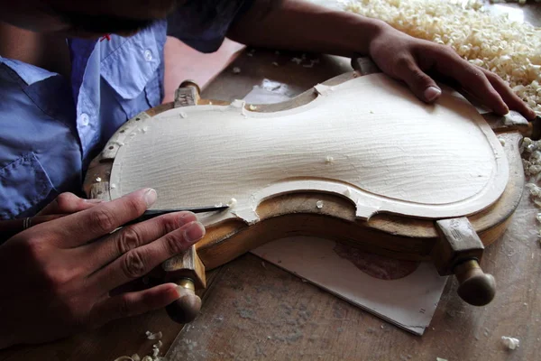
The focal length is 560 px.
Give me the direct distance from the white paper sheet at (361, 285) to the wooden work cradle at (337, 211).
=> ~0.069 m
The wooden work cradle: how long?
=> ~0.382 m
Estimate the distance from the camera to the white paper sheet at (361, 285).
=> ~0.502 m
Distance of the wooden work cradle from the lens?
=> ~0.502 m
